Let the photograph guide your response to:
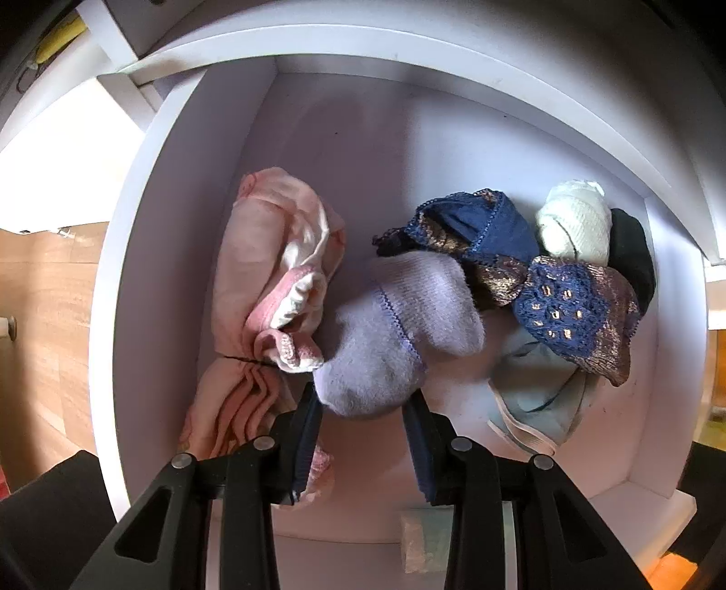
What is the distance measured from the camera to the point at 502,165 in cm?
17.0

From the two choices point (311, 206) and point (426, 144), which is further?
point (426, 144)

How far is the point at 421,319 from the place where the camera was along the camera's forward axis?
0.354ft

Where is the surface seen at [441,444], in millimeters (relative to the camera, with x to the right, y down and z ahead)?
(27, 44, 82)

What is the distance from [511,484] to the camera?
0.061 meters

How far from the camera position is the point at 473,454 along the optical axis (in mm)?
72

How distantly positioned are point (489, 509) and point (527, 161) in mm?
234

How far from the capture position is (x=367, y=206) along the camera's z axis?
0.535ft

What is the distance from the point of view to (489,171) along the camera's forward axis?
16.9 cm

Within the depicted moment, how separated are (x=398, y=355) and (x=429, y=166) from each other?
13.6 centimetres

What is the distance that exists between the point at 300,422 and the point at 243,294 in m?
0.060

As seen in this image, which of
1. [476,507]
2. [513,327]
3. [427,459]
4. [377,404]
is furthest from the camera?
[513,327]

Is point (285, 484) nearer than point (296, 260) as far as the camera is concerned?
Yes

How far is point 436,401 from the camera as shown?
0.160 metres

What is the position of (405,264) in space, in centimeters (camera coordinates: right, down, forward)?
(1.9, -2.0, 11.6)

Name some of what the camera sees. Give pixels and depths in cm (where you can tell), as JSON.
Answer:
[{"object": "white drawer", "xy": [191, 190]}, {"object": "lilac sock roll", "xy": [395, 335], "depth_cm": 10.6}]

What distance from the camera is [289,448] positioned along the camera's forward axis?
3.15 inches
